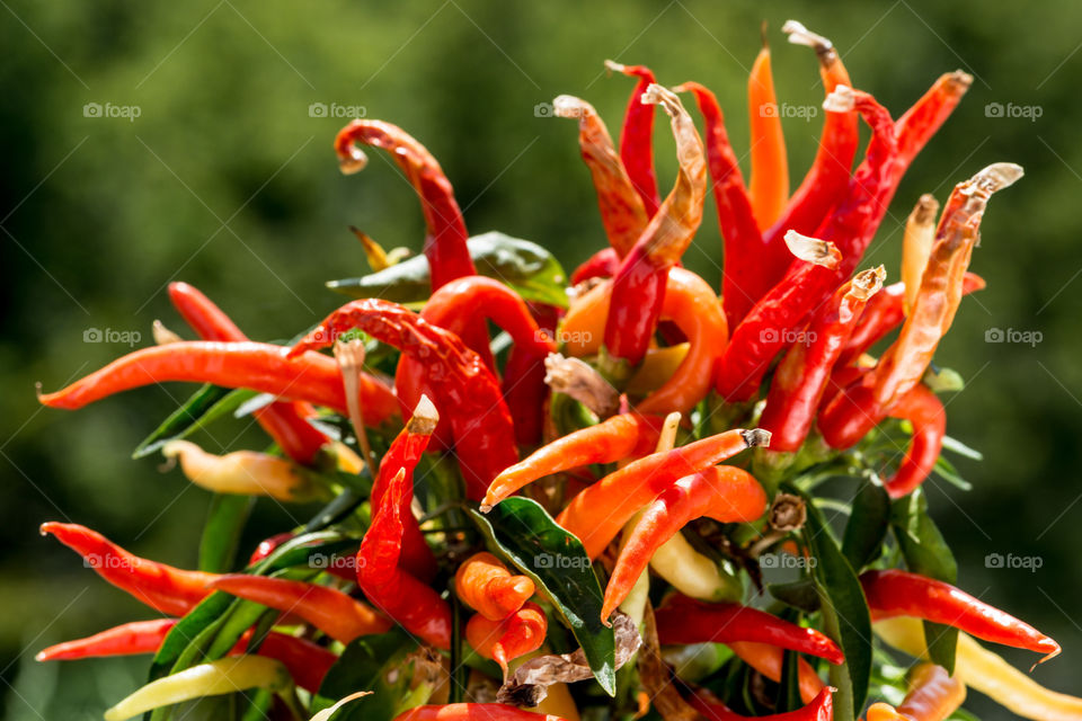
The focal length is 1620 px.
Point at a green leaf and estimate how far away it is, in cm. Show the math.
Pixel: (487, 259)
Endpoints: (327, 284), (561, 268)
Apparent size = sqrt((561 - 327)^2 + (284 - 268)^2) = 235 px
True size ≈ 4.1 cm
Depth = focal length * true size / apparent size = 1620 * 4.1 / 235 = 28.3 cm
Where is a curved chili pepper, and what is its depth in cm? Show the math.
Pixel: (230, 374)
Endpoints: (41, 394), (392, 394)
Apparent size = 392 - 41 = 351 px
True size ≈ 5.5 cm
Depth = focal length * true size / apparent size = 1620 * 5.5 / 351 = 25.4 cm
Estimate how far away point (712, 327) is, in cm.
25.2
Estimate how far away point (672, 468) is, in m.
0.23
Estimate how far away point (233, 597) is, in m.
0.25
